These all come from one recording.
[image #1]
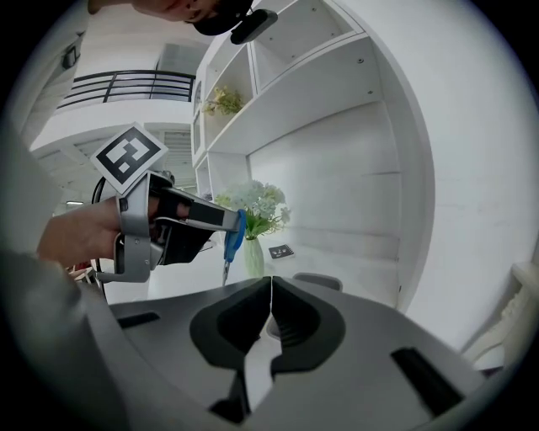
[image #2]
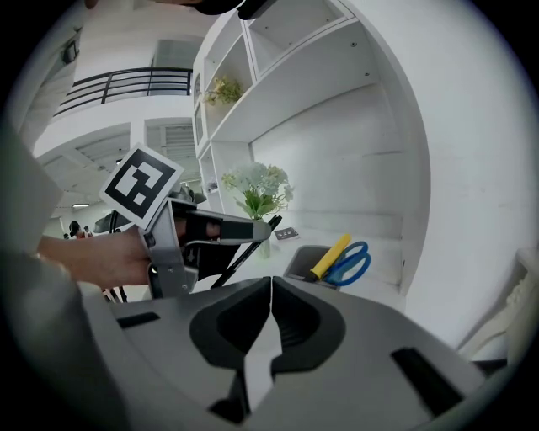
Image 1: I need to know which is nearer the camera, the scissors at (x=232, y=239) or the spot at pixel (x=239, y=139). The scissors at (x=232, y=239).
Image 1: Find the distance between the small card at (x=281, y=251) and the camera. About 48.3 cm.
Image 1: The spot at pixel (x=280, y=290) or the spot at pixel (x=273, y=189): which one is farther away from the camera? The spot at pixel (x=273, y=189) lies farther out.
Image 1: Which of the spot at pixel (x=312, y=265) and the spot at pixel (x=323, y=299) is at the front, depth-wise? Pretty sure it's the spot at pixel (x=323, y=299).
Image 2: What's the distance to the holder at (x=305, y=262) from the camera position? Looks like 23.5 cm.
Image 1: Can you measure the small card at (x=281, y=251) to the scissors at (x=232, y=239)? It's about 34.8 cm.
